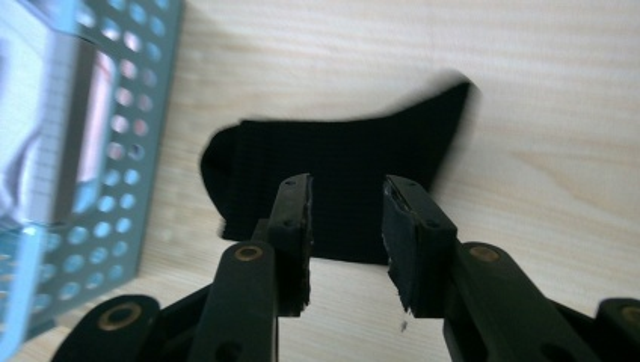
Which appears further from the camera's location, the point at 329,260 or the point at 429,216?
the point at 329,260

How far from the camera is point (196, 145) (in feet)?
0.694

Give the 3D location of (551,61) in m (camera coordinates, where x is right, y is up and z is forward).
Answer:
(0.120, 0.062, 0.168)

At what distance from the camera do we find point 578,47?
0.165 m

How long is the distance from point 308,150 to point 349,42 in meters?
0.066

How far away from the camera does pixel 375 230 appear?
0.615 feet

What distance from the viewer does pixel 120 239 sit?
198 millimetres

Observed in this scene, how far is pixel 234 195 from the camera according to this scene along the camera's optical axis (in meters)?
0.199

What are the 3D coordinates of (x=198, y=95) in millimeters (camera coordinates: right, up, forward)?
(-77, 55, 210)

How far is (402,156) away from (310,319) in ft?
0.368

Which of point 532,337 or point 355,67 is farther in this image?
point 355,67

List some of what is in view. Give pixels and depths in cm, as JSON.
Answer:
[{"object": "basket", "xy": [113, 151], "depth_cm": 17.9}, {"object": "sock", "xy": [340, 151], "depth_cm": 18.9}]

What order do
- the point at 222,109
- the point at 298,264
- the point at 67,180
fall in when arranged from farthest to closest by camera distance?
the point at 222,109 > the point at 67,180 > the point at 298,264

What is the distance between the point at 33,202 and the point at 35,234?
0.53 inches

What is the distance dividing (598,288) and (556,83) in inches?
4.24

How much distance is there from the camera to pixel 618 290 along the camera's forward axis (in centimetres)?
16.5

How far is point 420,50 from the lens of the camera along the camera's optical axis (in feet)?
0.594

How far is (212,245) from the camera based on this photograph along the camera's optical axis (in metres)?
0.212
